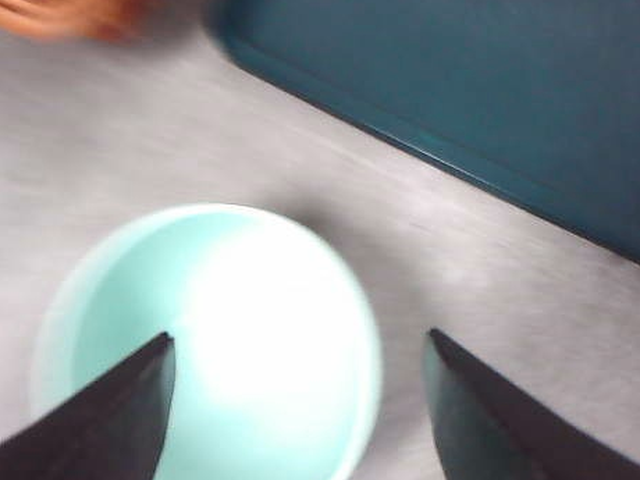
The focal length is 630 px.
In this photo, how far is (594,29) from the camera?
0.906ft

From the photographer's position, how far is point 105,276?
0.787 feet

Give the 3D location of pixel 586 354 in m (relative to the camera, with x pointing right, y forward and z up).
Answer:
(0.104, 0.253, -0.044)

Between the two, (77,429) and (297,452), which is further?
(297,452)

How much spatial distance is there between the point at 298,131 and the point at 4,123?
160mm

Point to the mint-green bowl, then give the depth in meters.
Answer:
[210,362], 0.279 meters

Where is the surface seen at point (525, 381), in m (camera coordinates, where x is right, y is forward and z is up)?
(0.081, 0.255, -0.056)

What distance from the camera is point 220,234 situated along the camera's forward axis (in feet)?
0.829

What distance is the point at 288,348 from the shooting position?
0.899 ft

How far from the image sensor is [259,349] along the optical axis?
0.906ft

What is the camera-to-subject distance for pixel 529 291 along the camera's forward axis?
262 millimetres

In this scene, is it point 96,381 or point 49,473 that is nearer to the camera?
point 49,473

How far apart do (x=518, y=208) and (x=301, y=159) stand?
99 mm

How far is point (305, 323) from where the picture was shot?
0.903 feet

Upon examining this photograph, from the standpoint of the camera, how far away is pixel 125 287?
0.250m

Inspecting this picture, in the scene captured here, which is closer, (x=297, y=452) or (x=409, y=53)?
(x=297, y=452)

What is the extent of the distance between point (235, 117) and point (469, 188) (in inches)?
4.57

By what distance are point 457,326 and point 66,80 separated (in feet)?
0.766
